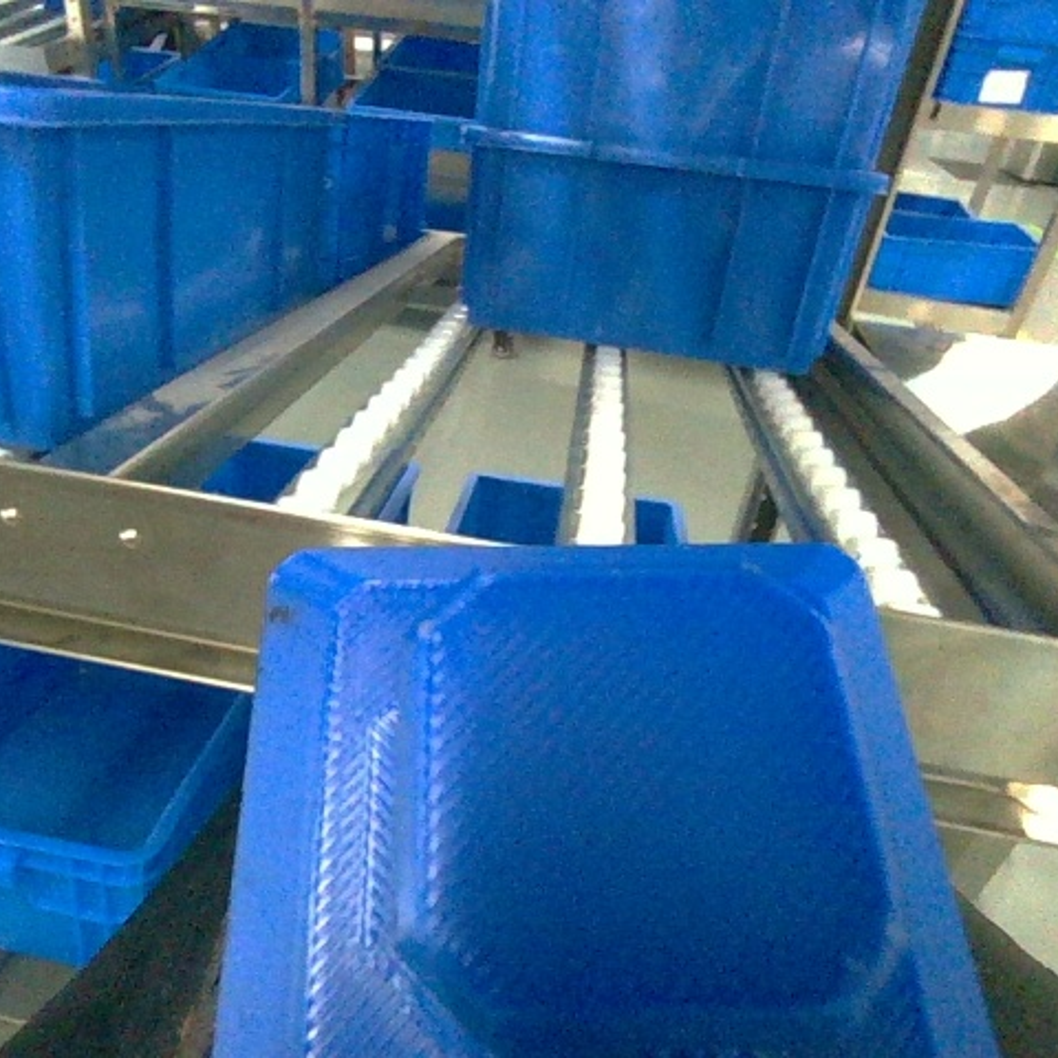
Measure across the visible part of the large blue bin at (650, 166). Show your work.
Actual span ≈ 32.5 cm
Endpoints: (474, 150), (883, 188)
Span in the image = √((883 - 474)² + (188 - 150)²) = 411 px
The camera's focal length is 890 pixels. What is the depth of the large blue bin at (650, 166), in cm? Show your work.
Depth = focal length × actual span / span in the image = 890 × 32.5 / 411 = 70.4 cm
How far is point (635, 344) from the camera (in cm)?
80.0
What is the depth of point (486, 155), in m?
0.73
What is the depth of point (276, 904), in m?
0.07
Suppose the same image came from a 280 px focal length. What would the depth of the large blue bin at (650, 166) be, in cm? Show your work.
Depth = focal length × actual span / span in the image = 280 × 32.5 / 411 = 22.1 cm
